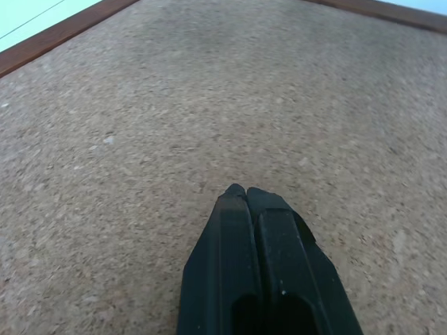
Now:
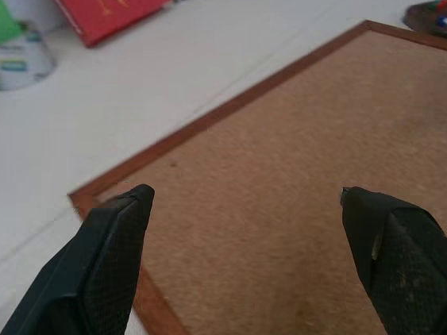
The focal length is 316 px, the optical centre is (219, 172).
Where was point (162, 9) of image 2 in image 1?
out of view
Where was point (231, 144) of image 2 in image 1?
out of view
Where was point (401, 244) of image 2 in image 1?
on the gripper
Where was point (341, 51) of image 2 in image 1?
[140, 5]
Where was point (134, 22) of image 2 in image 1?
out of view
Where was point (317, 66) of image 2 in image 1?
[96, 31]
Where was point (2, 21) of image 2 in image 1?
out of view
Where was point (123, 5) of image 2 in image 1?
out of view
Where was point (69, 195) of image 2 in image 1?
out of view
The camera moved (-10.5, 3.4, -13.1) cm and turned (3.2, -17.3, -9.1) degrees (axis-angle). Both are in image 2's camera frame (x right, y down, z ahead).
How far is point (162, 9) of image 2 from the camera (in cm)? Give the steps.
Match in image 1: out of view, so can't triangulate
Depth ≈ 54.7 cm
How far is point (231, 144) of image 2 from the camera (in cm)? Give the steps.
Match in image 1: out of view, so can't triangulate
Depth ≈ 26.7 cm
